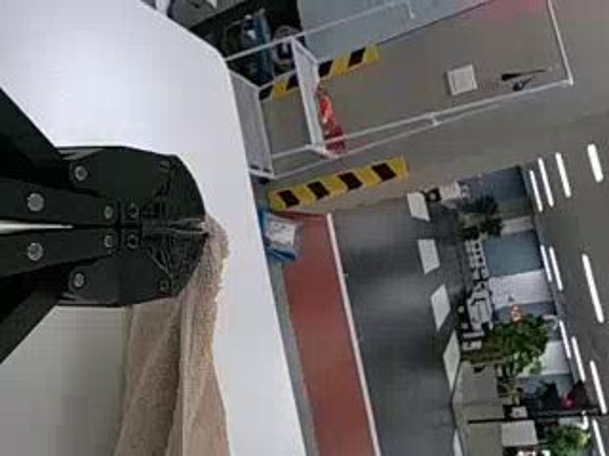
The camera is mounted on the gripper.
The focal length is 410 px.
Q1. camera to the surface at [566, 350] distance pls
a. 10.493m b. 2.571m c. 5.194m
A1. a. 10.493m

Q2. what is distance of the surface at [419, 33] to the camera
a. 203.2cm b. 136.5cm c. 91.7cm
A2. a. 203.2cm

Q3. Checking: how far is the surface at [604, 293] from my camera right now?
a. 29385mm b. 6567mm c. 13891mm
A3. b. 6567mm

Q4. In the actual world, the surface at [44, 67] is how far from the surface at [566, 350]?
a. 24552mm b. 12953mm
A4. b. 12953mm

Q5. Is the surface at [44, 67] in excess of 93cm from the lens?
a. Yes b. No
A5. b. No

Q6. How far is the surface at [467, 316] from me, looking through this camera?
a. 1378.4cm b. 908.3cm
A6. b. 908.3cm

